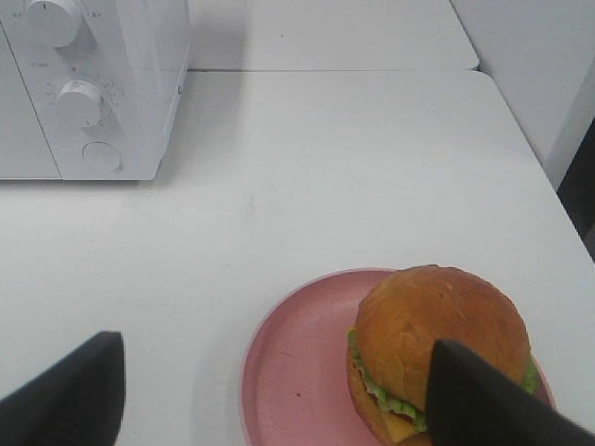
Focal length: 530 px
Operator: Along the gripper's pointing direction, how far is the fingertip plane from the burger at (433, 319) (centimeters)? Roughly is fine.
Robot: 16cm
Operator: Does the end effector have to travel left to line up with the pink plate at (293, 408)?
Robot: no
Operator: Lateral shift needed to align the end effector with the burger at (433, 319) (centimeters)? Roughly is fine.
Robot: 9cm right
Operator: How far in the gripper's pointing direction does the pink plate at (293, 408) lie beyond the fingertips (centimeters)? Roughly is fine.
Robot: 20cm
